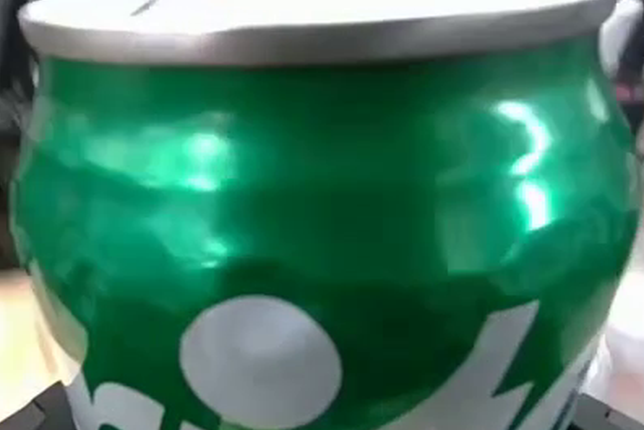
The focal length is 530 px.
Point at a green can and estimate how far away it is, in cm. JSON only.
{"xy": [326, 195], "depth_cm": 4.6}
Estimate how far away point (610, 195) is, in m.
0.051
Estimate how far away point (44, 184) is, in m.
0.056
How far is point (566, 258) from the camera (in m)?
0.049
